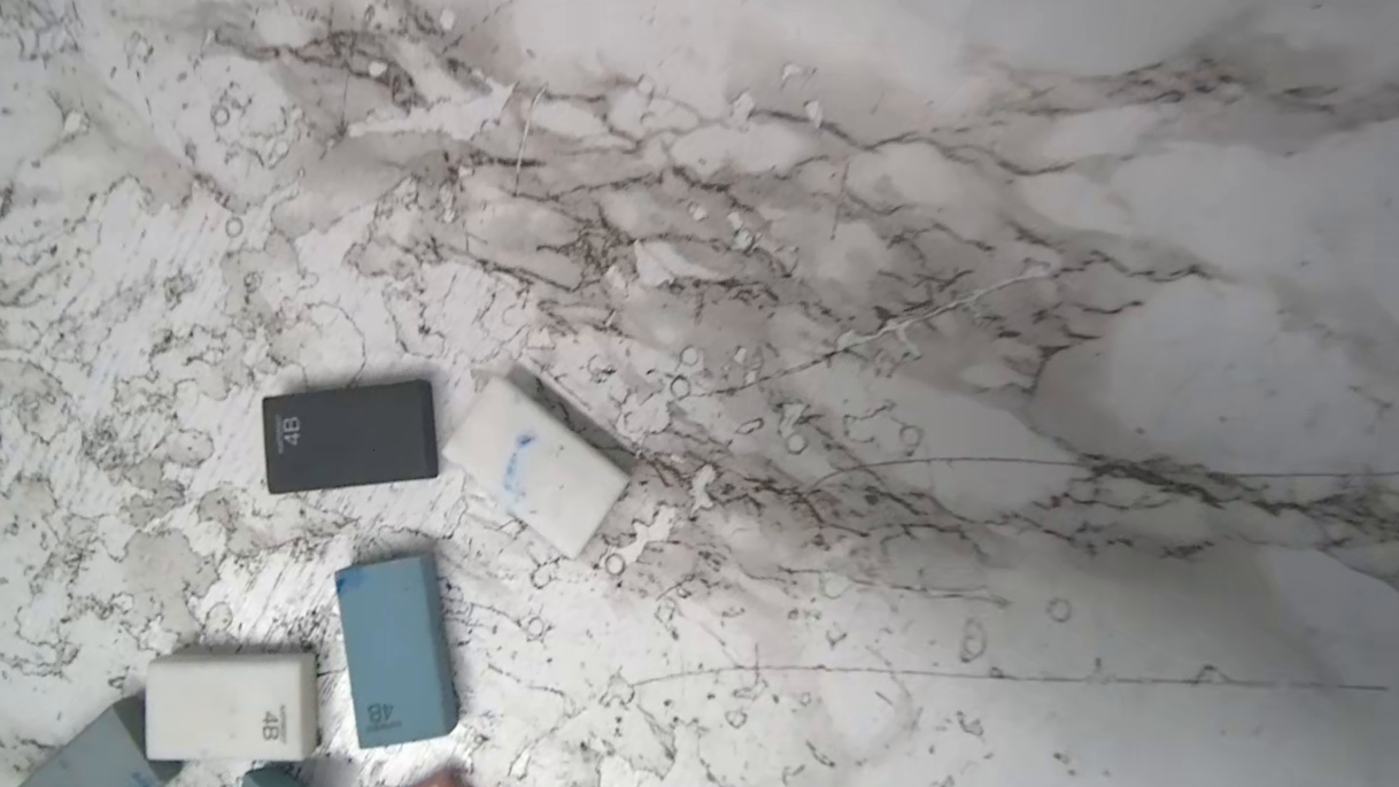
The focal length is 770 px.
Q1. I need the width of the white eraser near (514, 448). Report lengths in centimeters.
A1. Around 2.4 centimeters, I'd say.

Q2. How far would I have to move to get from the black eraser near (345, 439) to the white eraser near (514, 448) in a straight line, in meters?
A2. roughly 0.047 meters

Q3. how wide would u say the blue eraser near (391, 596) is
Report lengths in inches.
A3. That'd be about 1.0 inches.

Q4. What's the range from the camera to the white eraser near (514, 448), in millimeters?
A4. 203 millimeters from the camera.

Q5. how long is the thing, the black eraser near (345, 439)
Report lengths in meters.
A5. close to 0.047 meters

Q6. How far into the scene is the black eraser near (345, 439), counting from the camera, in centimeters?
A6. It's 20.9 centimeters away.

